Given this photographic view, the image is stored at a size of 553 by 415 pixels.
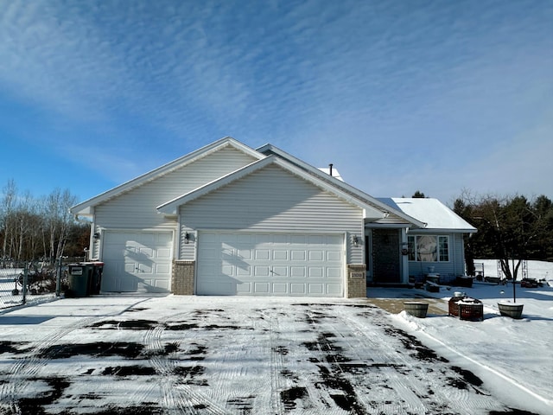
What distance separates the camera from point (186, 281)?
11914mm

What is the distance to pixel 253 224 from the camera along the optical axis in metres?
12.2

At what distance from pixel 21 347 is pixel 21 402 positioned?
2445mm

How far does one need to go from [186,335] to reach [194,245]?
5386 millimetres

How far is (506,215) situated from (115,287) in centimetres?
2713

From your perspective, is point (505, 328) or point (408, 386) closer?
point (408, 386)

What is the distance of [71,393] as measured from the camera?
13.9 ft

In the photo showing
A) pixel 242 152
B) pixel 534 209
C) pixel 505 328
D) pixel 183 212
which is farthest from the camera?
pixel 534 209

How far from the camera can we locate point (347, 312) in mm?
9555

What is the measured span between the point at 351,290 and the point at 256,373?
7.75 meters

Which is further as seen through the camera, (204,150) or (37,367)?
(204,150)

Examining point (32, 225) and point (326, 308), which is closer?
point (326, 308)

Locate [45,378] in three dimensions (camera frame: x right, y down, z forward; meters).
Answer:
(-3.08, 2.27, 4.68)

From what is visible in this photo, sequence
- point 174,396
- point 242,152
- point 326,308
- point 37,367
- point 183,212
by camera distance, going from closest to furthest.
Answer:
point 174,396, point 37,367, point 326,308, point 183,212, point 242,152

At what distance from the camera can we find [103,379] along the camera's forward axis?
466cm

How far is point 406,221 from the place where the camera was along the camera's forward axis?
616 inches

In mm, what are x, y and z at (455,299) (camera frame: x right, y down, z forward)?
(4645, 2384, 9102)

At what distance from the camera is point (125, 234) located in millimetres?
13195

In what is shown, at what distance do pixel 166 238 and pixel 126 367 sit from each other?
8.53m

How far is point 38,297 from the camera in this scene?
11.2 meters

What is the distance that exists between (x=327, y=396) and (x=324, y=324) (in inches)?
151

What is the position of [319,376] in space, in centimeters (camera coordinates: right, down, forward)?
(60, 236, 491)

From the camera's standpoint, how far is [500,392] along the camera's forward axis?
4.52 metres
